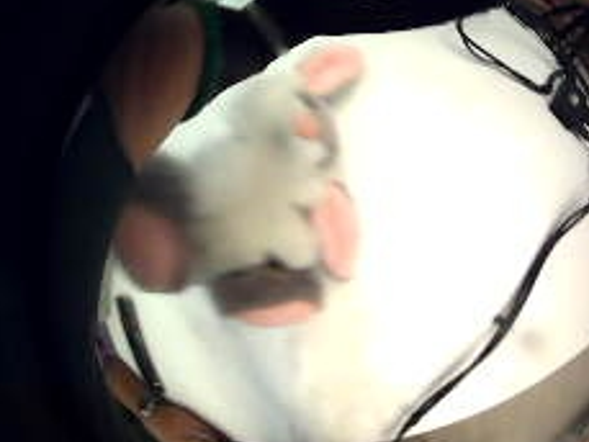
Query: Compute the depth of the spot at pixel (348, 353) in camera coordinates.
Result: It's about 11.1 cm away.
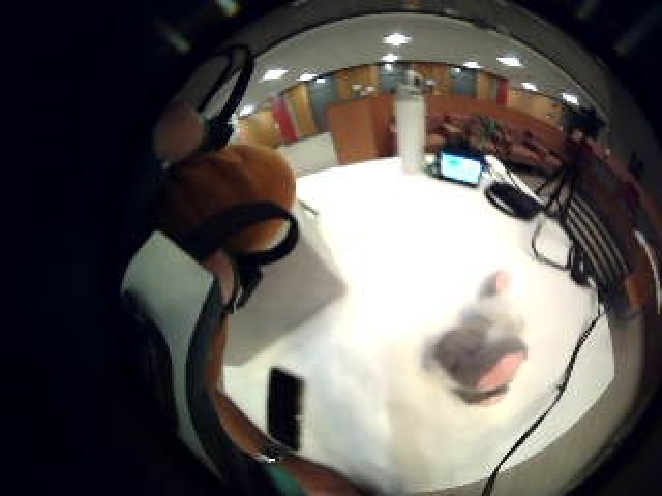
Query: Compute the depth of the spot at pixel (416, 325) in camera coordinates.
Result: It's about 20.3 cm away.
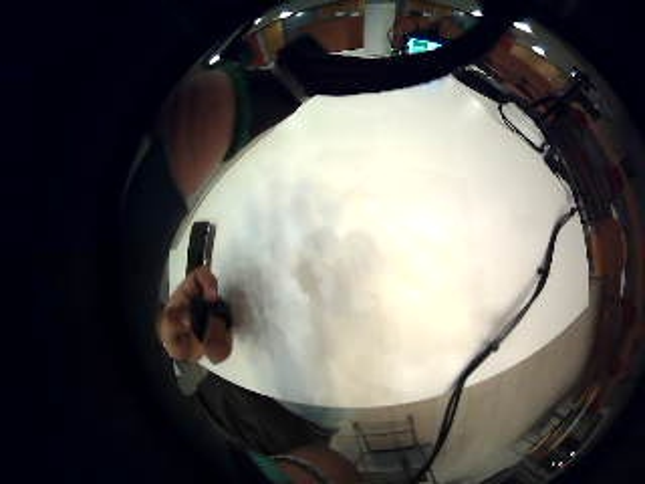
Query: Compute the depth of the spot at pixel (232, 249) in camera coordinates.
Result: It's about 13.9 cm away.
